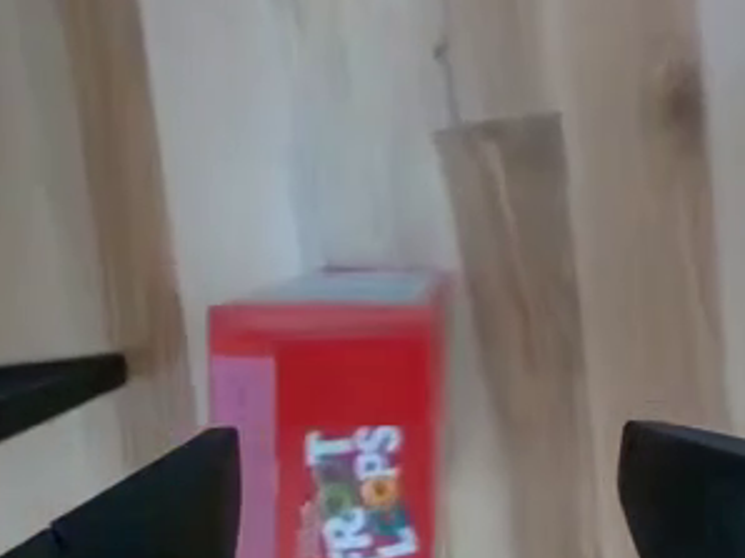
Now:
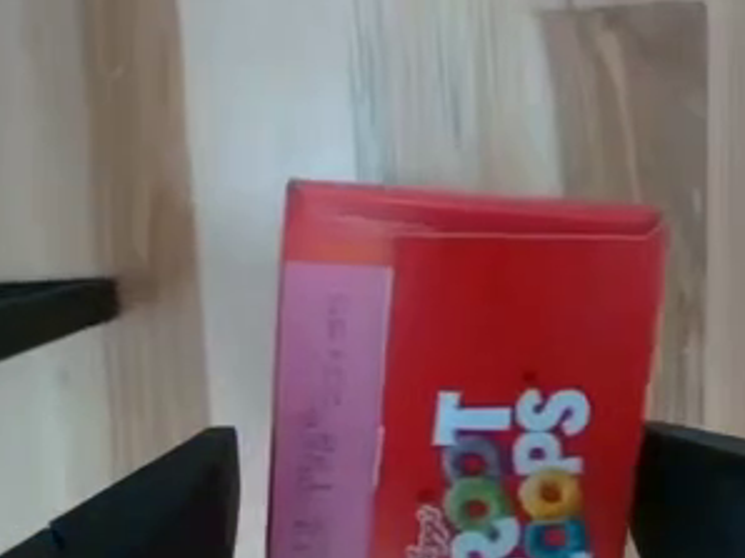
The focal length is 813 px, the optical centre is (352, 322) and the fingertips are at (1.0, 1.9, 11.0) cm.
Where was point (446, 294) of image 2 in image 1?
[308, 372]
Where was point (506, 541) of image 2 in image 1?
[356, 522]
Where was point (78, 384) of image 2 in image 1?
[99, 439]
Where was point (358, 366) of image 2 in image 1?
[259, 421]
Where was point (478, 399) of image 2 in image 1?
[332, 434]
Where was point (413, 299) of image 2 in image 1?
[288, 377]
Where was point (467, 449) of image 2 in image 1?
[328, 466]
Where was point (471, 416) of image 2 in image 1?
[328, 446]
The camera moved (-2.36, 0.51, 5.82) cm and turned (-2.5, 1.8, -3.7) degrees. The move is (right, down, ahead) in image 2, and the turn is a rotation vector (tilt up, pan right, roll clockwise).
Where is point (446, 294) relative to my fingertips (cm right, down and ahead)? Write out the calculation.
In image 1: (308, 372)
Lens distortion: small
Corrected for the turn = (308, 372) rotated by (2.5, -1.8, 3.7) degrees = (280, 333)
Parallax in x = 280 - 446 = -166 px
Pixels from centre = 280 - 352 = -72 px
Depth = (focal length · move right - pixels from centre · move ahead) / parallax = (813 · (-2.36) - (-72) · 5.82) / (-166) = (-1918.68 - (-419.04)) / (-166) = -1499.64 / (-166) = 9.0 cm
Right of the camera = (x - centre x) · depth / focal length = (446 - 352) · 9.0 / 813 = 1.0 cm
Down from the camera = (y - centre y) · depth / focal length = (294 - 322) · 9.0 / 813 = -0.3 cm
Offset = (right, down, depth) - fingertips = (1.0, -0.3, 9.0) - (1.0, 1.9, 11.0) = (0.0, -2.2, -2.0) cm
If I closed now, would that point be between the fingertips? no
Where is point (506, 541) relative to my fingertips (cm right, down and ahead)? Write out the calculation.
In image 1: (356, 522)
Lens distortion: small
Corrected for the turn = (356, 522) rotated by (2.5, -1.8, 3.7) degrees = (319, 484)
Parallax in x = 319 - 506 = -187 px
Pixels from centre = 319 - 352 = -33 px
Depth = (focal length · move right - pixels from centre · move ahead) / parallax = (813 · (-2.36) - (-33) · 5.82) / (-187) = (-1918.68 - (-192.06)) / (-187) = -1726.62 / (-187) = 9.2 cm
Right of the camera = (x - centre x) · depth / focal length = (506 - 352) · 9.2 / 813 = 1.7 cm
Down from the camera = (y - centre y) · depth / focal length = (541 - 322) · 9.2 / 813 = 2.5 cm
Offset = (right, down, depth) - fingertips = (1.7, 2.5, 9.2) - (1.0, 1.9, 11.0) = (0.7, 0.6, -1.8) cm
If I closed now, would that point be between the fingertips? yes
